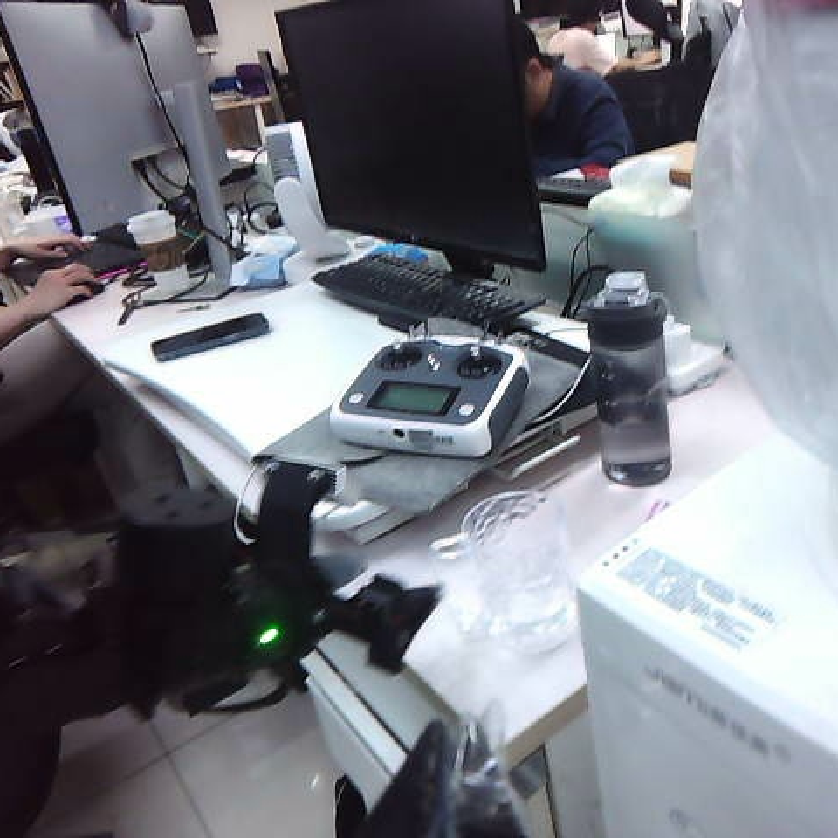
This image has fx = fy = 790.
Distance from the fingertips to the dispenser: 22.0 centimetres.
